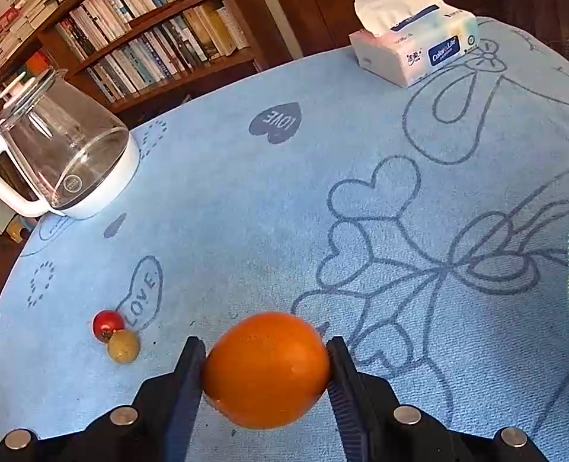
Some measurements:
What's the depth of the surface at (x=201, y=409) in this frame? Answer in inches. Looks like 8.4 in.
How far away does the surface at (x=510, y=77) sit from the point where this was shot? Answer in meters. 0.296 m, roughly.
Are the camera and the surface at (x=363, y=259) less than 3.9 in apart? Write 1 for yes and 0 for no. 0
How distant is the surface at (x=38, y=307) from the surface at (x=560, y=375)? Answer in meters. I get 0.486 m.
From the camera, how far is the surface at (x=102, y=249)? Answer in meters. Somewhere near 0.369 m.
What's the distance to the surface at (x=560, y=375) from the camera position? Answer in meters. Depth: 0.143 m.
